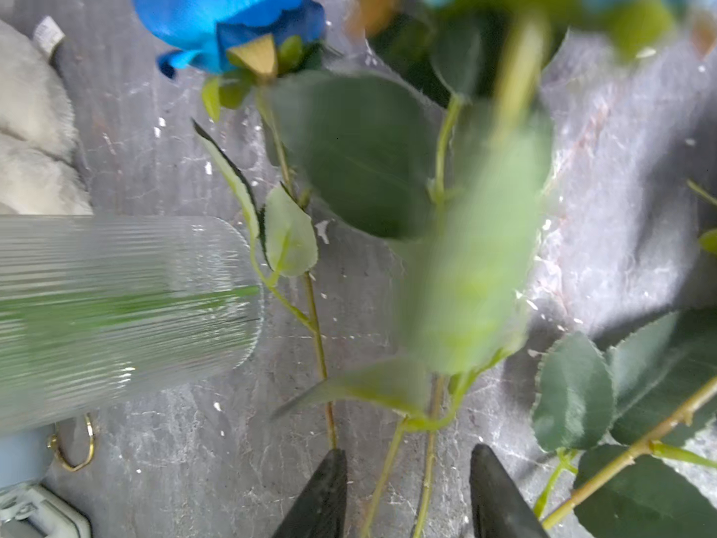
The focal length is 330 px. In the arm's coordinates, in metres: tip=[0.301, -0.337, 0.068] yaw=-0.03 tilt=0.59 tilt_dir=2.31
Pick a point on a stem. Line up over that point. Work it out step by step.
Stem: pixel (399, 429)
Going straight down, the gripper lands at: (458, 401)
Offset right in the image ≈ -0.028 m
Offset up in the image ≈ -0.017 m
Image right, in the arm's axes = (cos(yaw), sin(yaw)) = (cos(-0.03), sin(-0.03)) = (1.000, -0.030)
Image up, in the arm's axes = (-sin(yaw), cos(yaw)) = (0.030, 1.000)
Move = offset right × image right + offset up × image up = -0.028 × (1.000, -0.030) + (-0.017) × (0.030, 1.000) = (-0.029, -0.016) m
Target = tip + move = (0.301, -0.337) + (-0.029, -0.016) = (0.272, -0.353) m
Length of the move = √((-0.029)² + (-0.016)²) = 0.033 m
Lined up already (within 0.02 m)? 0.033 ≥ 0.02, so no
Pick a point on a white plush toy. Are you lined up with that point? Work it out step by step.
White plush toy: pixel (14, 152)
Going straight down, the gripper lands at: (458, 401)
Offset right in the image ≈ -0.295 m
Offset up in the image ≈ 0.125 m
Image right, in the arm's axes = (cos(yaw), sin(yaw)) = (cos(-0.03), sin(-0.03)) = (1.000, -0.030)
Image up, in the arm's axes = (-sin(yaw), cos(yaw)) = (0.030, 1.000)
Move = offset right × image right + offset up × image up = -0.295 × (1.000, -0.030) + 0.125 × (0.030, 1.000) = (-0.291, 0.134) m
Target = tip + move = (0.301, -0.337) + (-0.291, 0.134) = (0.010, -0.203) m
Length of the move = √((-0.291)² + 0.134²) = 0.320 m
Lined up (within 0.02 m)? 0.320 ≥ 0.02, so no
